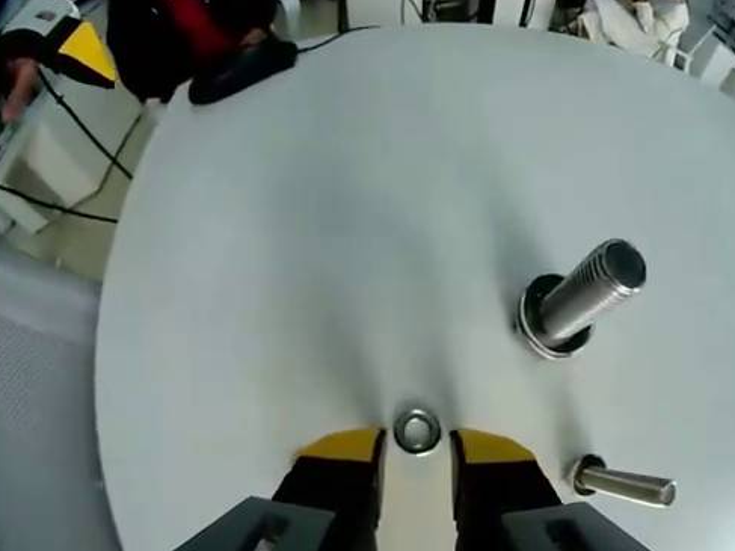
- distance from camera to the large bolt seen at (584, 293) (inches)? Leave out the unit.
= 3.2
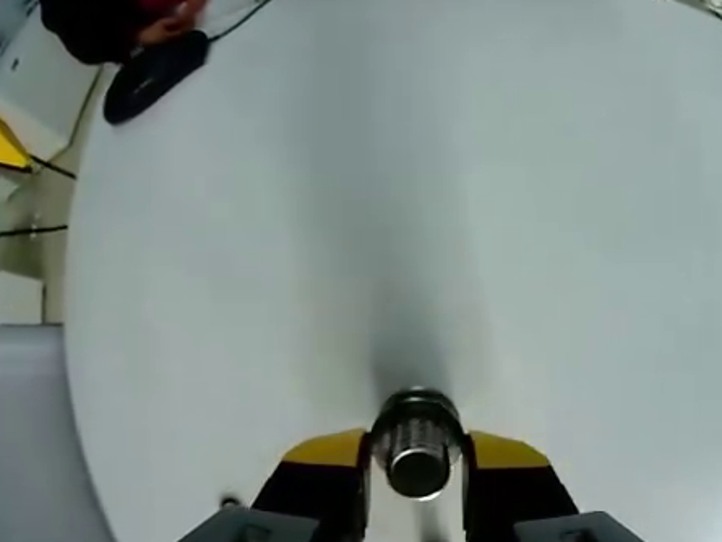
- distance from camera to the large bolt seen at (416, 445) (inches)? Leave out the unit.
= 3.6
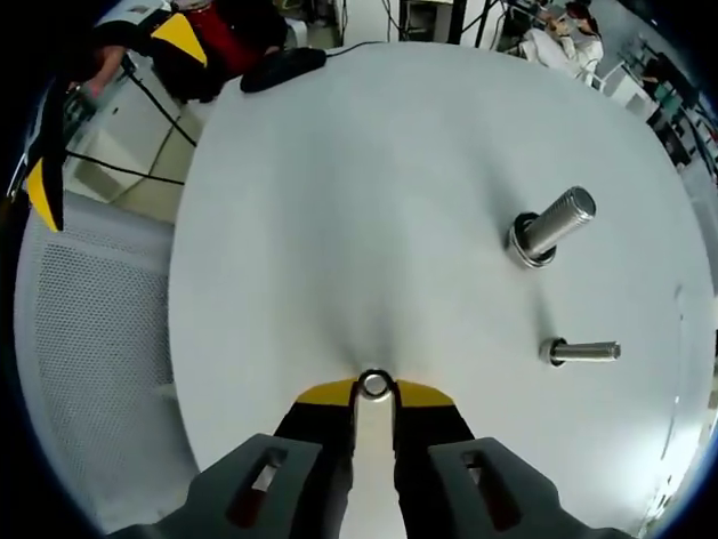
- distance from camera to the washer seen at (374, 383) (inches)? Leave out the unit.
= 4.8
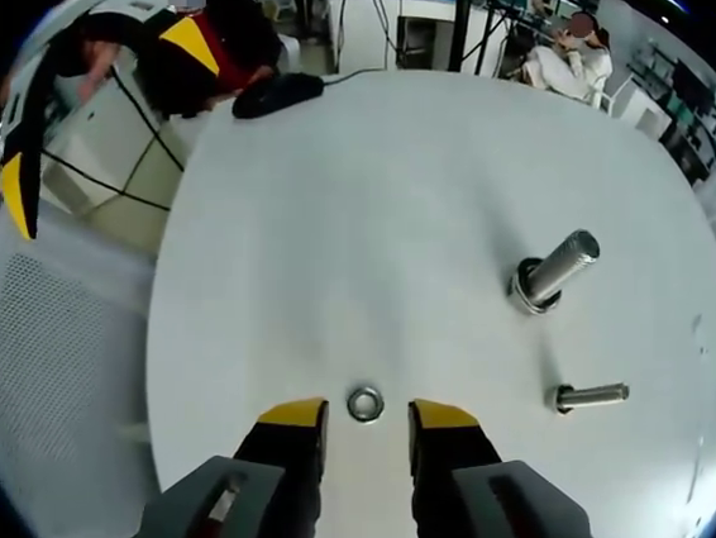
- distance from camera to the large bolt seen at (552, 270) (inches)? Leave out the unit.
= 4.4
